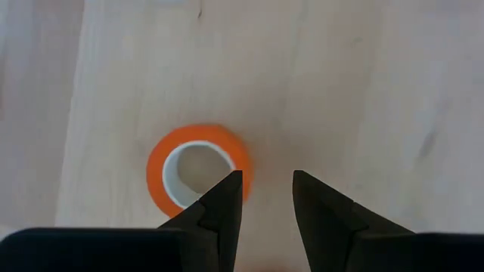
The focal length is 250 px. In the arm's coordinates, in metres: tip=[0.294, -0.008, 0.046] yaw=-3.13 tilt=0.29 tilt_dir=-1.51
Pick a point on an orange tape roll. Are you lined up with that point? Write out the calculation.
Orange tape roll: pixel (174, 196)
Spot straight below the gripper: (261, 162)
Gap right in the picture ≈ -0.053 m
Gap up in the picture ≈ -0.017 m
Picture right, in the arm's axes = (cos(yaw), sin(yaw)) = (cos(-3.13), sin(-3.13)) = (-1.000, -0.012)
Picture up, in the arm's axes = (-sin(yaw), cos(yaw)) = (0.012, -1.000)
Move = gap right × picture right + gap up × picture up = -0.053 × (-1.000, -0.012) + (-0.017) × (0.012, -1.000) = (0.053, 0.018) m
Target = tip + move = (0.294, -0.008) + (0.053, 0.018) = (0.347, 0.010) m
Distance to move = √(0.053² + 0.018²) = 0.056 m
Lined up (within 0.02 m)? 0.056 ≥ 0.02, so no
